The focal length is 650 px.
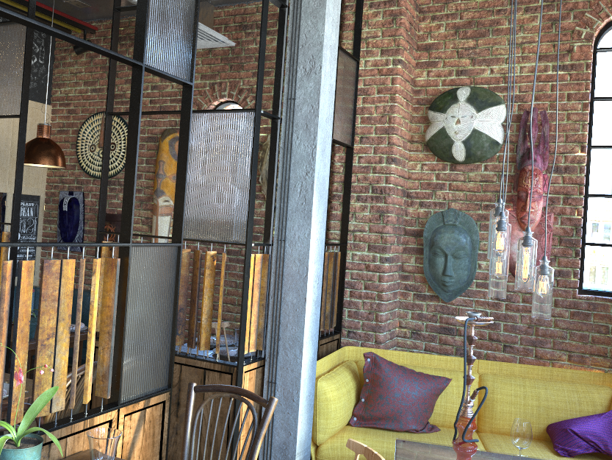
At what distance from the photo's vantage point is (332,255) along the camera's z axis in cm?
424

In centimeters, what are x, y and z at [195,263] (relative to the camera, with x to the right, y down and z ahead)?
(-57, 17, 329)

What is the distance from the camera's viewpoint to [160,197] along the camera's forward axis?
5393mm

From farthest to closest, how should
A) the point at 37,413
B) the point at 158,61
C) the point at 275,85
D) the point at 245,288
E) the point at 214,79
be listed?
the point at 214,79 > the point at 275,85 > the point at 245,288 > the point at 158,61 > the point at 37,413

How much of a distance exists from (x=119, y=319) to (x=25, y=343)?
0.44 m

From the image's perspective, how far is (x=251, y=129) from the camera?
3179mm

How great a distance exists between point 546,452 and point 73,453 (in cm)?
265

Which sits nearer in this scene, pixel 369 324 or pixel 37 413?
pixel 37 413

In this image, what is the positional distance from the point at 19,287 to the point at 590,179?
12.0 ft

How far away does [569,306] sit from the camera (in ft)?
13.9

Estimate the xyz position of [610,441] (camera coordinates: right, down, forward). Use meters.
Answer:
(1.62, 1.12, 3.64)

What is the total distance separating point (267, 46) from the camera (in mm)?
5138

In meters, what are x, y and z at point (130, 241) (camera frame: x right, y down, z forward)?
(-0.64, 0.04, 2.33)

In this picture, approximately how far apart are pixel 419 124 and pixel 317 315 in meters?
1.85

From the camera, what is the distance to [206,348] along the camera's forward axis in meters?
3.27

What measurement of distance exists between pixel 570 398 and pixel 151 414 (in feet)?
8.57

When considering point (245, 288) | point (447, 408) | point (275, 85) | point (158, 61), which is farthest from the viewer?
point (447, 408)

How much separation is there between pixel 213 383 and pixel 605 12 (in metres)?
3.29

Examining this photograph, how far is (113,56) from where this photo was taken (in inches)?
86.8

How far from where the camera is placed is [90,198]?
585 centimetres

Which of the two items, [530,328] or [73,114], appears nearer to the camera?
[530,328]

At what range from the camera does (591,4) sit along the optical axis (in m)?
4.22

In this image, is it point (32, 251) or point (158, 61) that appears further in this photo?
point (32, 251)
